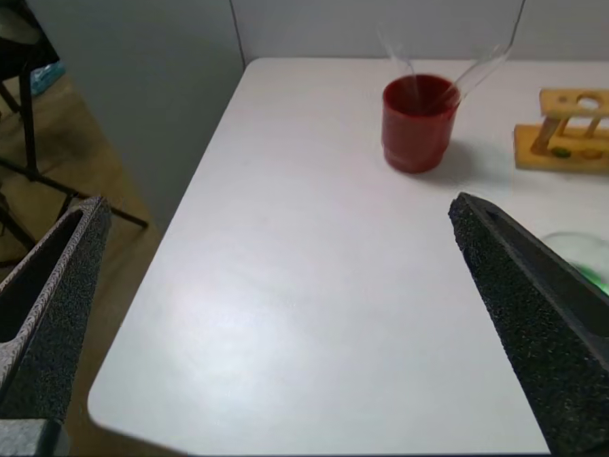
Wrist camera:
Does the gap between the lens and pixel 466,446 exceed 20 cm?
(A) No (B) Yes
Answer: (B)
Under 30 cm from the camera, pixel 325,22?
(A) Yes (B) No
Answer: (B)
Estimate the camera's range to pixel 5,271.
(A) 450.7 cm (B) 258.6 cm (C) 148.3 cm
Answer: (C)
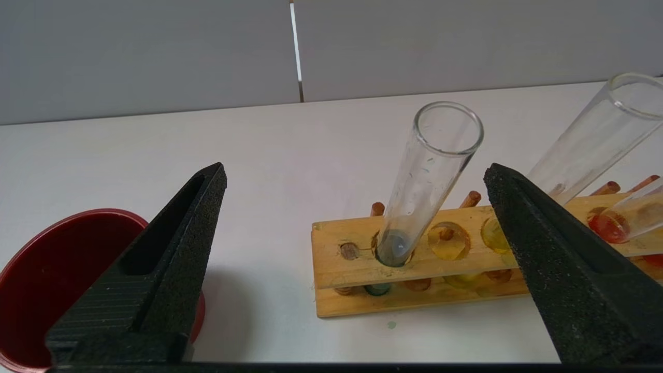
Does the gap between the lens and the dark red cup at 46,280 exceed 40 cm?
(A) No (B) Yes
Answer: (A)
Under 20 cm from the camera, pixel 43,164?
(A) Yes (B) No
Answer: (B)
Estimate the camera's range to pixel 234,94.
(A) 17.0 cm (B) 8.4 cm (C) 4.1 cm (D) 34.6 cm
Answer: (D)
